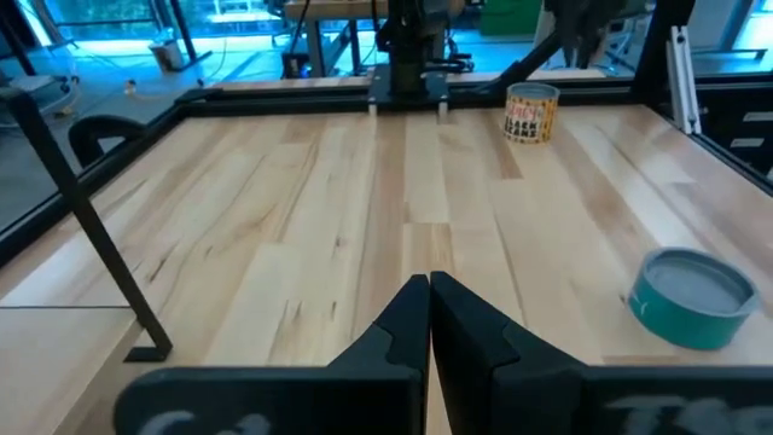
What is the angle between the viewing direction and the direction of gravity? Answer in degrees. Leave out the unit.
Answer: 54
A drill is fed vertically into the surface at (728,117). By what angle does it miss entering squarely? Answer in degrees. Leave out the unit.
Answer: 88
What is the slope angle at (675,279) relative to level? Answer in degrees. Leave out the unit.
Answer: 7
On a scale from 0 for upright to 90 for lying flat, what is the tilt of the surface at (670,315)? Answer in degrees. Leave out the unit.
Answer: 2
